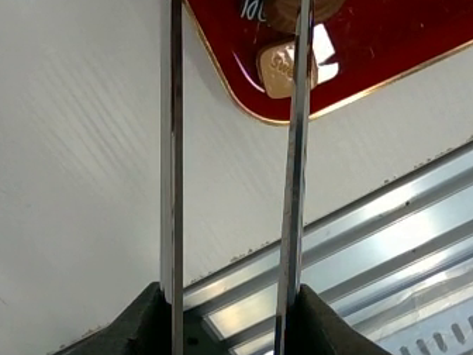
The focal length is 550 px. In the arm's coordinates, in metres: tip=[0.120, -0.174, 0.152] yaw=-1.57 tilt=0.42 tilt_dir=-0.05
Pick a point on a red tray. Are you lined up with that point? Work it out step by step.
Red tray: pixel (390, 30)
Spot straight below the gripper: (223, 140)
Offset right in the image ≈ 0.075 m
Offset up in the image ≈ 0.053 m
Image right, in the arm's axes = (cos(yaw), sin(yaw)) = (cos(-1.57), sin(-1.57)) = (0.001, -1.000)
Image up, in the arm's axes = (-sin(yaw), cos(yaw)) = (1.000, 0.001)
Move = offset right × image right + offset up × image up = 0.075 × (0.001, -1.000) + 0.053 × (1.000, 0.001) = (0.053, -0.075) m
Goal = tip + move = (0.120, -0.174) + (0.053, -0.075) = (0.173, -0.249) m
Distance to move = √(0.053² + (-0.075)²) = 0.092 m
Lined up (within 0.02 m)? 0.092 ≥ 0.02, so no
